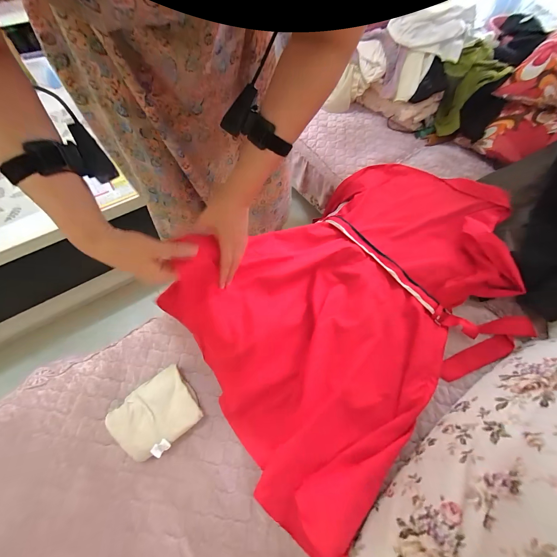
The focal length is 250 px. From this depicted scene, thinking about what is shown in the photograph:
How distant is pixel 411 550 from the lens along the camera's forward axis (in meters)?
0.331

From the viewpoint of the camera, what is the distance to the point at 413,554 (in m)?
0.328

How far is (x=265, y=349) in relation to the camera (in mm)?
482

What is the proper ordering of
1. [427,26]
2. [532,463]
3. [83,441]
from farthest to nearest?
[427,26], [83,441], [532,463]

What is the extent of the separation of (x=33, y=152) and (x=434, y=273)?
2.540 ft

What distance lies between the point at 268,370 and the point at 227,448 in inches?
6.53

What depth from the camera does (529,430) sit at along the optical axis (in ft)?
1.215

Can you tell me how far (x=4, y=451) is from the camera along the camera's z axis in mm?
475

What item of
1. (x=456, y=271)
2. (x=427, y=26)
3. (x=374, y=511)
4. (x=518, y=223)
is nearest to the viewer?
(x=374, y=511)

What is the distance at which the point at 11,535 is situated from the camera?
41.5 cm

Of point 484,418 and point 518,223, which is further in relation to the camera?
point 518,223

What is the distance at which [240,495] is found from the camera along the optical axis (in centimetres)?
43.8

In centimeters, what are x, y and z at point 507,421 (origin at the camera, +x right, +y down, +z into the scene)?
(35.4, 22.0, 38.8)

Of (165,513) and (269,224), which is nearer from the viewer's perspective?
(165,513)

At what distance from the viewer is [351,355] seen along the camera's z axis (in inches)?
20.36

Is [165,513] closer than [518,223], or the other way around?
[165,513]

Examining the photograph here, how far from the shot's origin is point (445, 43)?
32.86 inches

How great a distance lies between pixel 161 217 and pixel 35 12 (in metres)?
0.350

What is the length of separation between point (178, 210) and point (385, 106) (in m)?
0.927

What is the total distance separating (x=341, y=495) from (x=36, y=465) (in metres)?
0.542

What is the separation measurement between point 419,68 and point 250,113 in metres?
0.849

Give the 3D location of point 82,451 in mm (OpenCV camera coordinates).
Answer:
(-360, 318, 462)

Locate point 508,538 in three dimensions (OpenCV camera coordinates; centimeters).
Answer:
(25.3, 28.5, 27.5)
